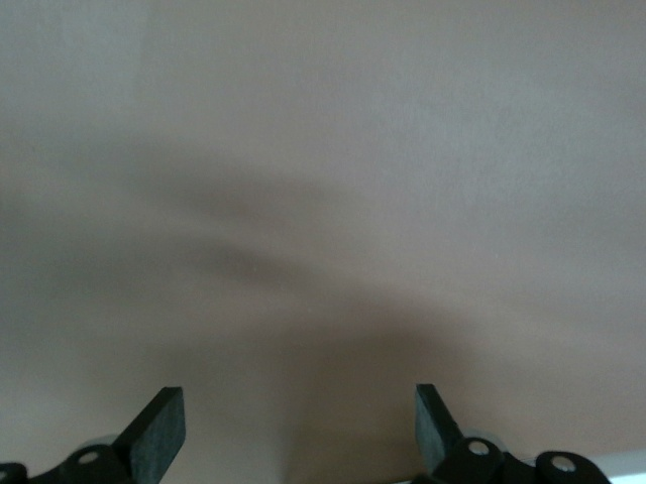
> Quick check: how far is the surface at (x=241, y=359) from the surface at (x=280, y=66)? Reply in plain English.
The actual distance between the surface at (x=241, y=359) and the surface at (x=280, y=66) is close to 0.266 m.
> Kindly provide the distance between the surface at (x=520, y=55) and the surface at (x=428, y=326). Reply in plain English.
The surface at (x=520, y=55) and the surface at (x=428, y=326) sit about 0.239 m from each other.
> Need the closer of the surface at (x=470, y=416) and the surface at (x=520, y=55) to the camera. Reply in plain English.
The nearer to the camera, of the surface at (x=470, y=416) and the surface at (x=520, y=55), is the surface at (x=520, y=55).
